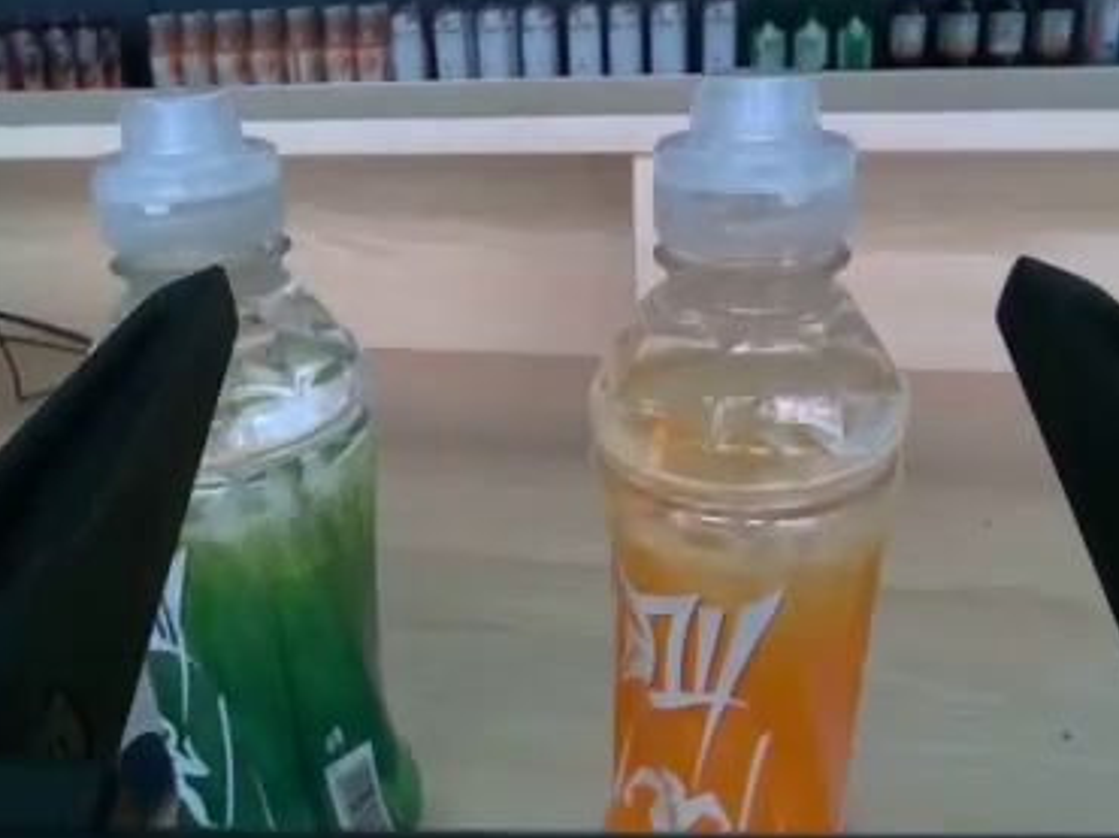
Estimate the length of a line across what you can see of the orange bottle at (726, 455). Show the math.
Physical span ≈ 5.7 cm
Endpoints: (597, 455), (902, 455)
Span in pixels = 902 - 597 = 305 px
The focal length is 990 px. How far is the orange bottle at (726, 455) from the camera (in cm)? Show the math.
Distance from the camera = focal length × physical span / span in pixels = 990 × 5.7 / 305 = 18.5 cm
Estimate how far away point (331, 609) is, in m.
0.244
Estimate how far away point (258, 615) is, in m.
0.232
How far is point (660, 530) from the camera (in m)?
0.190
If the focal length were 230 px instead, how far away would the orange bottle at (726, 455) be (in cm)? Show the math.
Distance from the camera = focal length × physical span / span in pixels = 230 × 5.7 / 305 = 4.3 cm
